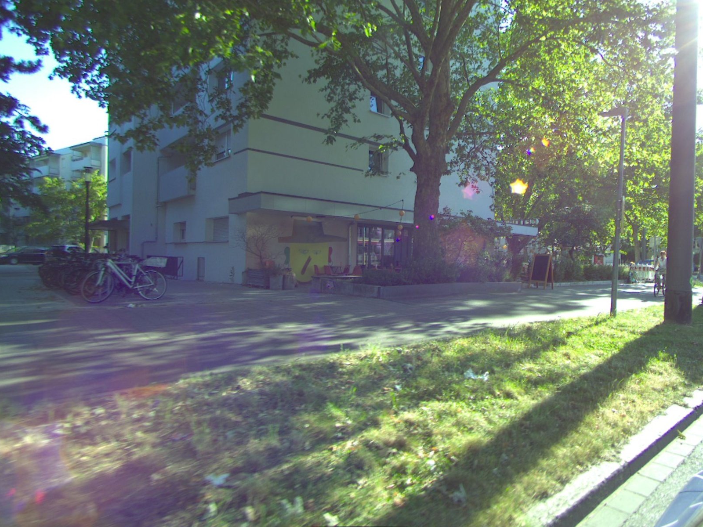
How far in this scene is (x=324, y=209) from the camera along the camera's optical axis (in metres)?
16.2

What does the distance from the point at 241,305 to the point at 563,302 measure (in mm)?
8488

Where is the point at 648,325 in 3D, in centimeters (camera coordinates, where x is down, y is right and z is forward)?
(114, 571, 831)

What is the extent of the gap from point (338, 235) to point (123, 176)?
542 inches

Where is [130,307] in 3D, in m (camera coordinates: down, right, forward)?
(0.76, -3.99, 7.97)

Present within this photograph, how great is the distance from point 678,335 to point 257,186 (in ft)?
44.2

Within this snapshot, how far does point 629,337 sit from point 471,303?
387 centimetres

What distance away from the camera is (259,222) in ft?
54.4

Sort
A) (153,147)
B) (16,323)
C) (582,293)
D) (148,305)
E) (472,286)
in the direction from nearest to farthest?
1. (16,323)
2. (148,305)
3. (153,147)
4. (472,286)
5. (582,293)

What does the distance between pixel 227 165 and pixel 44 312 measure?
11346 mm

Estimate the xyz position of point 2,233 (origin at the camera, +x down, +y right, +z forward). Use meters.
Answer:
(-4.21, -50.95, 64.54)

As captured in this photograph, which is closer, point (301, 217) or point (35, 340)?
point (35, 340)

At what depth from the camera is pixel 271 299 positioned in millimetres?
9752

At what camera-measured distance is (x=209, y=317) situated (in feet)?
23.9

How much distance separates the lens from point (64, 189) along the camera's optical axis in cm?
5165

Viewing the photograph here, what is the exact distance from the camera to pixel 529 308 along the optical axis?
10.0 metres

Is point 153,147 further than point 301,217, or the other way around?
point 301,217

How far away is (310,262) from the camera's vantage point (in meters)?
18.1

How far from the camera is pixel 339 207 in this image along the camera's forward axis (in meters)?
16.6

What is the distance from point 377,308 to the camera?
9.07 meters

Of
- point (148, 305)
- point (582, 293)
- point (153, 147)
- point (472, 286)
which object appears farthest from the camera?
point (582, 293)

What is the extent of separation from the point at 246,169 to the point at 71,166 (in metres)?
55.3
